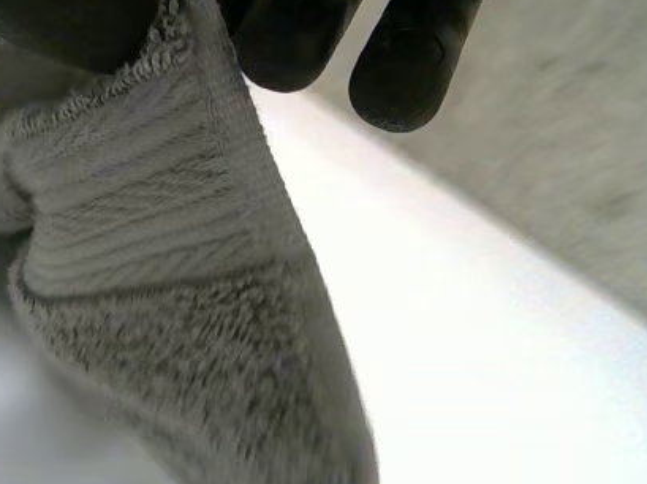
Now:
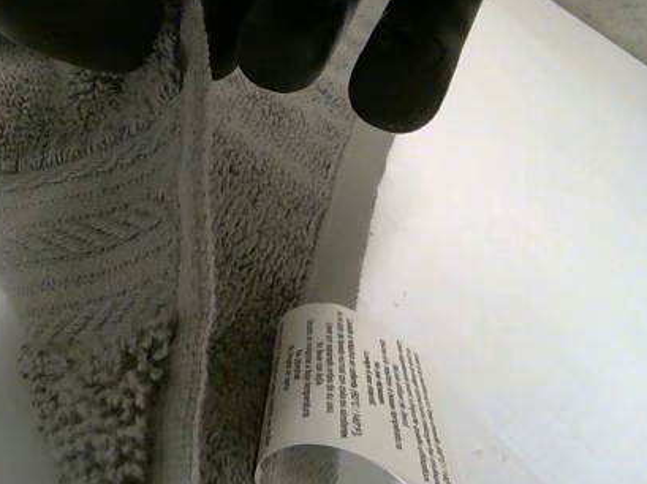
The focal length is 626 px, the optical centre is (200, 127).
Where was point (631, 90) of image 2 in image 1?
[631, 356]
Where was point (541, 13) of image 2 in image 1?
[521, 262]
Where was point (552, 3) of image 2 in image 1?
[530, 249]
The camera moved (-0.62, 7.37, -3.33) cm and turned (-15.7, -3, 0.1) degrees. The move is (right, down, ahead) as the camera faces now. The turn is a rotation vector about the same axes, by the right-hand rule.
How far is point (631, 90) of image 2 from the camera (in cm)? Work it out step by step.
Same point in image 1: (631, 356)
Lens distortion: too large to triangulate
Depth by eye ≈ 52.2 cm
